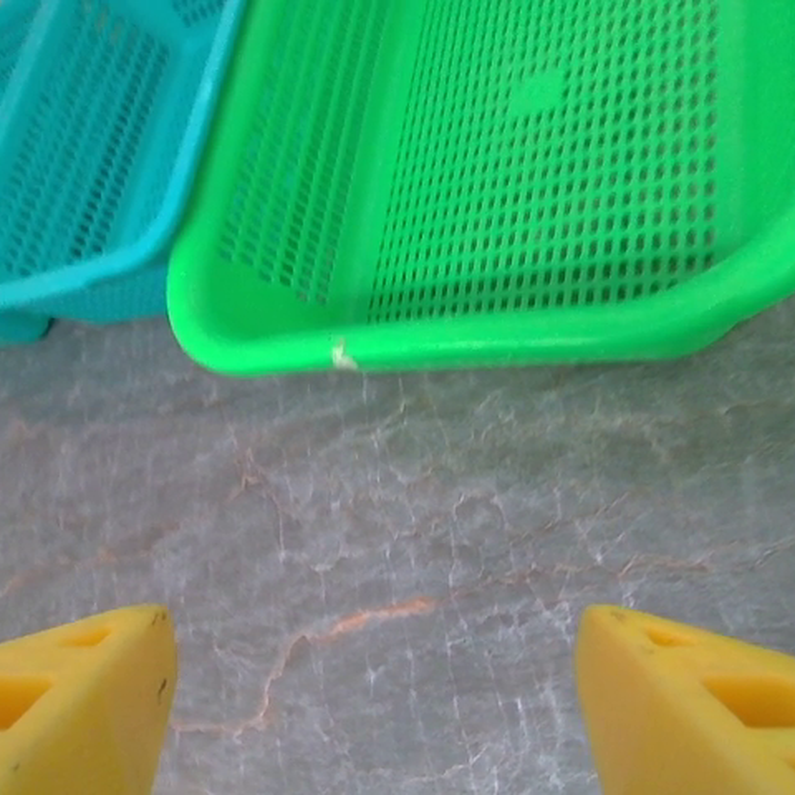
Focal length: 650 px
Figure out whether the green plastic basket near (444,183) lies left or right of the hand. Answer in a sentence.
Relative to my fingers, the green plastic basket near (444,183) is on my right.
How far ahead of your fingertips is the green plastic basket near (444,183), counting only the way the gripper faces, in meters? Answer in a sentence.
To be level with the green plastic basket near (444,183), the gripper must still advance 0.29 meters.
